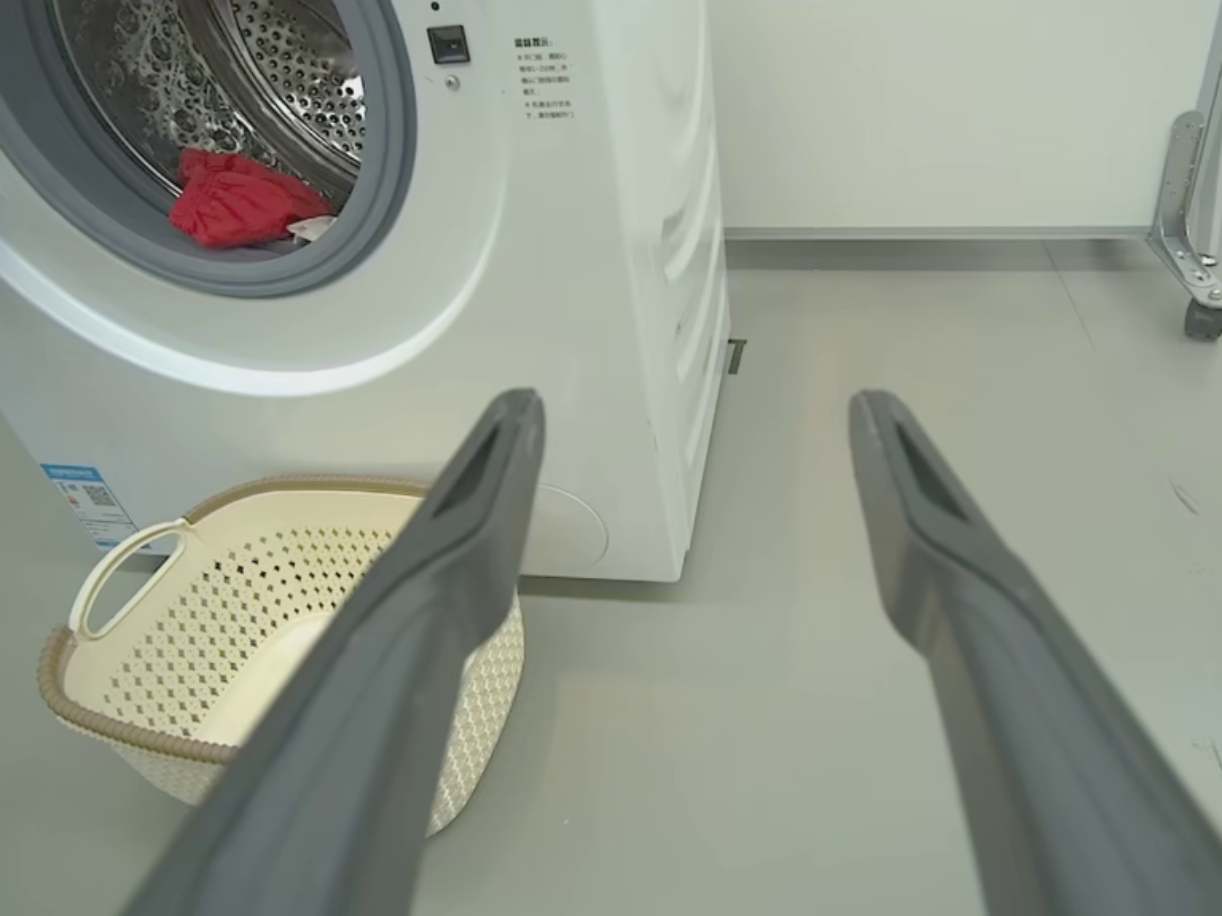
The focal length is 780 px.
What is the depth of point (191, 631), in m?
0.578
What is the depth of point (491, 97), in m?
0.440
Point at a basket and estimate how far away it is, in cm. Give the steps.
Position in the image: (166, 679)
Edge pixels: (106, 739), (299, 478)
Size in pixels = sqrt((299 - 106)^2 + (739 - 478)^2) = 325 px
Physical size: about 22.3 cm
Distance = focal length * physical size / size in pixels = 780 * 22.3 / 325 = 53.5 cm
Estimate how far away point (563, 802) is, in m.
0.513
